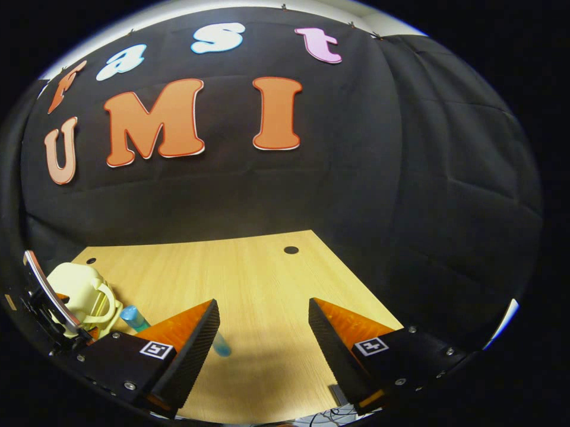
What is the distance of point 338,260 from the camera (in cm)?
60.4

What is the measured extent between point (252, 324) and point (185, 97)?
73.7 centimetres

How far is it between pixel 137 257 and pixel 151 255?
0.197ft

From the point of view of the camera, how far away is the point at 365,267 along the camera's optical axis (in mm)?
860

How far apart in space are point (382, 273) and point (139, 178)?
1.102 metres

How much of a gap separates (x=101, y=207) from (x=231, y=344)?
72.6cm

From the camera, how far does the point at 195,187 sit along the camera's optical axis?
23.44 inches

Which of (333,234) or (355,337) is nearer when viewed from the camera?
(355,337)

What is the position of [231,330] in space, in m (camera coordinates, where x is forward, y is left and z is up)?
(0.324, 0.104, -0.281)

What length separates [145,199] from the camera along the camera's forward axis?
55.0 cm

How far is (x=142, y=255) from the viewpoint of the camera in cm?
56.2

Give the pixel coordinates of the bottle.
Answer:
(135, 317)

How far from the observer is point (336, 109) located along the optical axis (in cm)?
61.4

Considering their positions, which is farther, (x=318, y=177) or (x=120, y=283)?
(x=318, y=177)

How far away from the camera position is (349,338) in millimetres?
83

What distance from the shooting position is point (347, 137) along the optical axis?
26.82 inches

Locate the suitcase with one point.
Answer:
[76, 284]

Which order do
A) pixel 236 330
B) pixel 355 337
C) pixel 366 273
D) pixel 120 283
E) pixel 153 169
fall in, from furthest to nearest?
pixel 366 273
pixel 153 169
pixel 120 283
pixel 236 330
pixel 355 337

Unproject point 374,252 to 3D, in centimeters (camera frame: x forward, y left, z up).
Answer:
(80.9, -42.5, -19.8)
